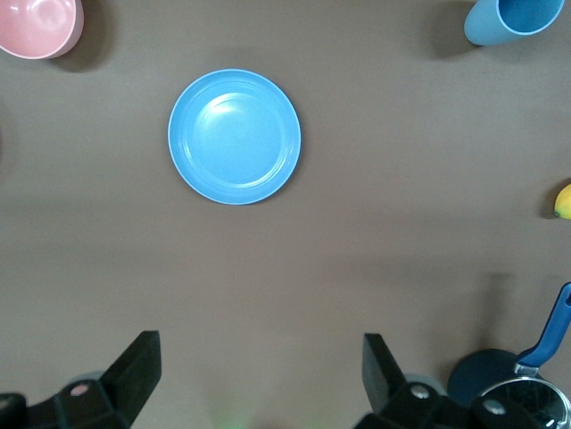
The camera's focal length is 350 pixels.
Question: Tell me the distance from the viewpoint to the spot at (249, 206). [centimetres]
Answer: Roughly 56.0 centimetres.

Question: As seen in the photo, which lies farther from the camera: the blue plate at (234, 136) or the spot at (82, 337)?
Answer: The spot at (82, 337).

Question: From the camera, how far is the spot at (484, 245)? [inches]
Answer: Roughly 22.5 inches.

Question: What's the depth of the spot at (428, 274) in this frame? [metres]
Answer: Roughly 0.585 metres.

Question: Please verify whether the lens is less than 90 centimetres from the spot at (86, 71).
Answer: Yes.

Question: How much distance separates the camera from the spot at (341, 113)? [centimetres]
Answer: Roughly 52.5 centimetres.

